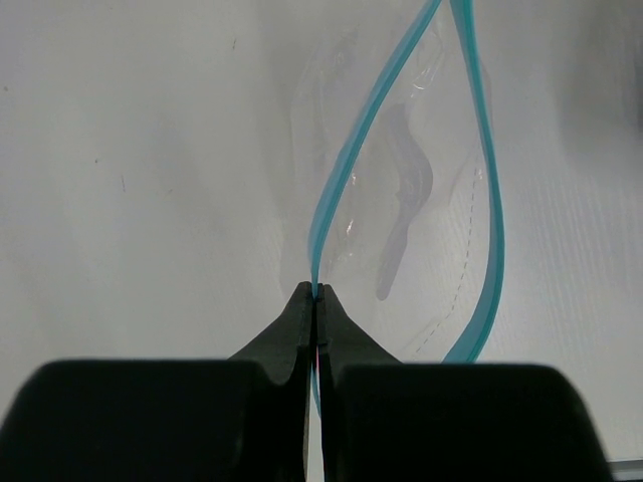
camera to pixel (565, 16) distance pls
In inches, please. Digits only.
10.2

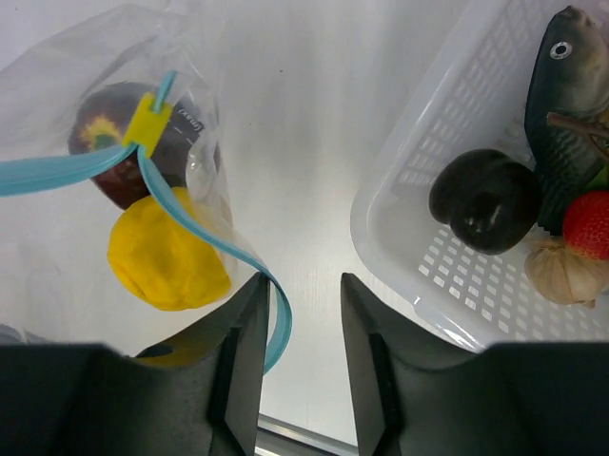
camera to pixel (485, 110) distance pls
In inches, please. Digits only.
9.4

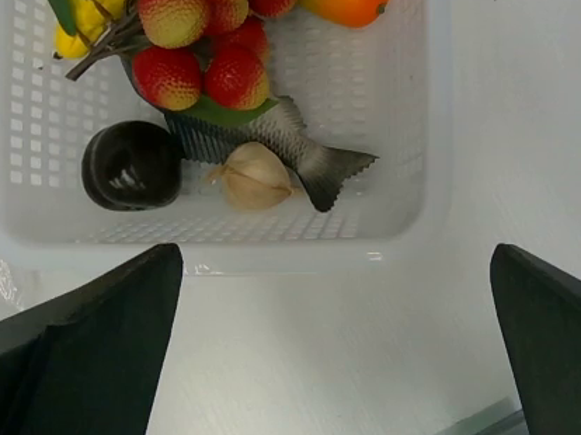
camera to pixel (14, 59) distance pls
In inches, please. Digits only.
13.4

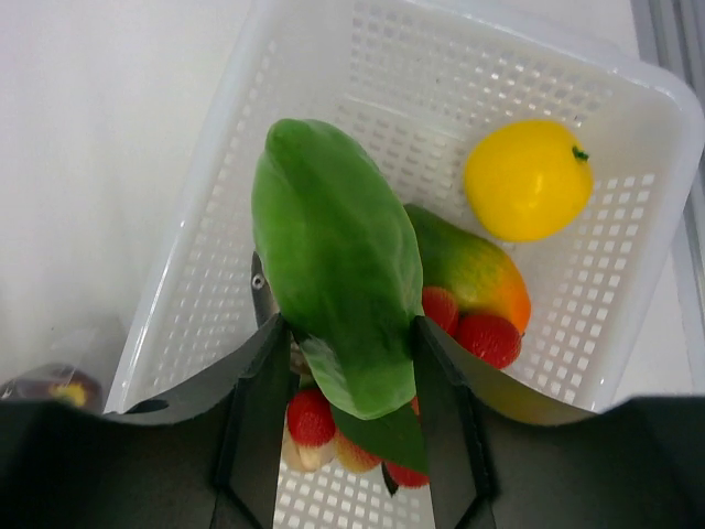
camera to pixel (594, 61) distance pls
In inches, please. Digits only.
9.0

